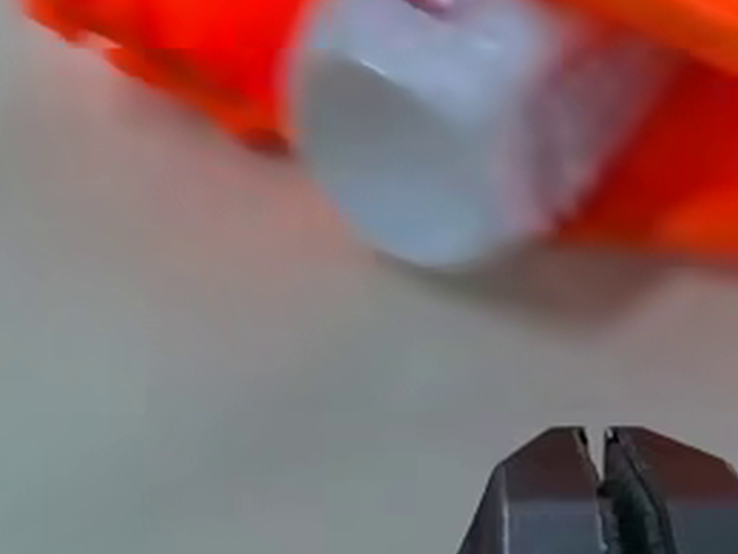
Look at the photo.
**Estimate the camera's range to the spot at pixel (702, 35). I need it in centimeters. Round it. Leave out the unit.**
13

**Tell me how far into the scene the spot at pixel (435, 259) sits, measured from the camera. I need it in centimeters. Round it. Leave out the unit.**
14

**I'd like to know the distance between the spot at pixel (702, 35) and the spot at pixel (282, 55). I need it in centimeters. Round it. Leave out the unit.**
6

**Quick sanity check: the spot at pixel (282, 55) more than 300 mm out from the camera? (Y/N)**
N

